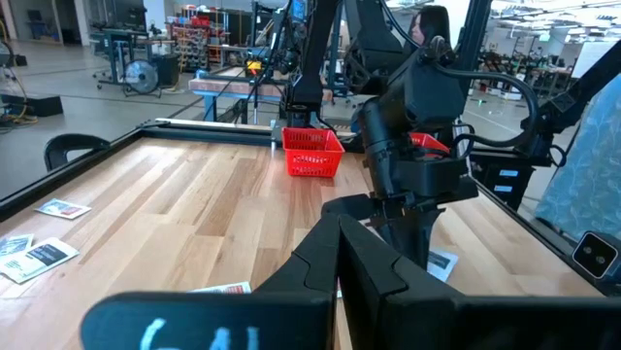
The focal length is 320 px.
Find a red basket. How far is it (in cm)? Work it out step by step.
Position in the image: (317, 163)
Edges: (285, 151), (342, 153)
Apparent size = sqrt((342 - 285)**2 + (153 - 151)**2) = 57 px
Physical size ~ 10.6 cm
Depth = focal length * physical size / apparent size = 320 * 10.6 / 57 = 59.5 cm
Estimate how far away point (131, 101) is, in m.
3.94
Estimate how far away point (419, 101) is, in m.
0.29
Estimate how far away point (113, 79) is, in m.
4.05
